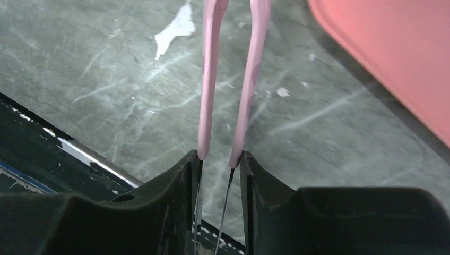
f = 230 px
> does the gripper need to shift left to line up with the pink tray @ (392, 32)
no
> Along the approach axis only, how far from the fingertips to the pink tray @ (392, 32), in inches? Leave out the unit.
1.9
